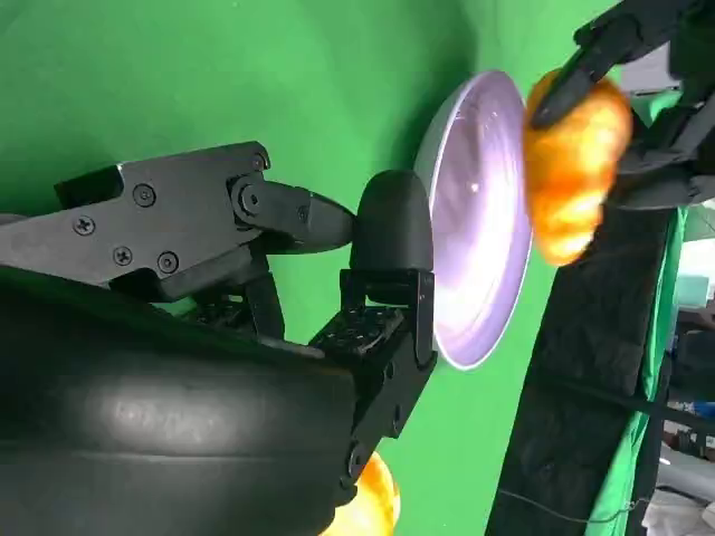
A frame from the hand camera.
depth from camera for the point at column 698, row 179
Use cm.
The depth is 20.5 centimetres.
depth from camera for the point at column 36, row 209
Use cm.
The depth is 11.0 centimetres.
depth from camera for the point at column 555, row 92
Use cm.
The depth is 19.2 centimetres.
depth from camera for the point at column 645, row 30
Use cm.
The depth is 18.4 centimetres.
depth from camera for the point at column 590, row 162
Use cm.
The depth is 19.4 centimetres.
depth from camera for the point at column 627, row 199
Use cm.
The depth is 21.9 centimetres.
